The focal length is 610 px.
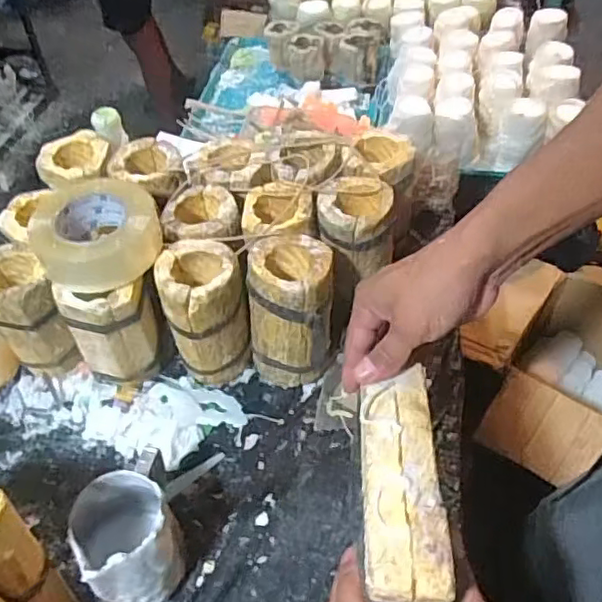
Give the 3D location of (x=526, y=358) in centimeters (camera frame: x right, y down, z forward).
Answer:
(39.2, 10.1, 106.6)

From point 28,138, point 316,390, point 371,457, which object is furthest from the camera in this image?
point 28,138

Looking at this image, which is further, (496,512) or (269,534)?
(496,512)

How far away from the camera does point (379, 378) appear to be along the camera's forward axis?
1.440 ft

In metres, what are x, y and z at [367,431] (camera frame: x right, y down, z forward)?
(0.045, 0.089, 0.414)

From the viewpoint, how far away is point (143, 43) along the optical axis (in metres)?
1.87

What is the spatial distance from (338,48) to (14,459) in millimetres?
910

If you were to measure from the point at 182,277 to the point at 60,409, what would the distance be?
0.734 feet

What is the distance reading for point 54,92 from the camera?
2.38 meters

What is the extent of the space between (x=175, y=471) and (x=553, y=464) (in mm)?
504

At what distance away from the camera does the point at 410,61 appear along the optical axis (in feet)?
3.46

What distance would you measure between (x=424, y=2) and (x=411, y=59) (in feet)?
1.02

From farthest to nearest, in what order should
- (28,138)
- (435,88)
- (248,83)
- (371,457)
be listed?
(28,138) > (248,83) > (435,88) > (371,457)

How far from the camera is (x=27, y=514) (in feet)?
2.06

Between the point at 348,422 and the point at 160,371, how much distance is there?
237mm

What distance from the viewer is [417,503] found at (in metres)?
0.38

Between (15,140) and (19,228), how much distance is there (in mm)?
1746

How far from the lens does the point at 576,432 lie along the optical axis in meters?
0.83

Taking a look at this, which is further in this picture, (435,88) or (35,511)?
(435,88)

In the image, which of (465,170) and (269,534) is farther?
(465,170)

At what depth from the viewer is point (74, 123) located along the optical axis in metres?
2.35

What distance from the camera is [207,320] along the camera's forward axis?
639 millimetres

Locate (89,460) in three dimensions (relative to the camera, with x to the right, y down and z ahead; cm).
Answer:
(-23.4, 17.6, 66.3)
